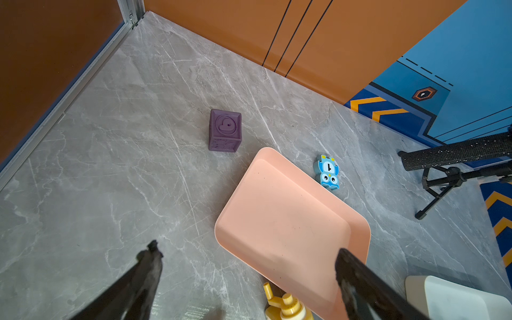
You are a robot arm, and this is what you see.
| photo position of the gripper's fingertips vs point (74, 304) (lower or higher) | higher |
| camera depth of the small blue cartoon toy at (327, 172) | 39.4 cm |
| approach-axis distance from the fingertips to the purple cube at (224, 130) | 24.0 cm |
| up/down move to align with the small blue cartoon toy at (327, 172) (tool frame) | 11.7 cm down |
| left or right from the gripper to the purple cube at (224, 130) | left |
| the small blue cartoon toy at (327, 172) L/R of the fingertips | right |
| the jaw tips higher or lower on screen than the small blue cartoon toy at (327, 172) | lower |
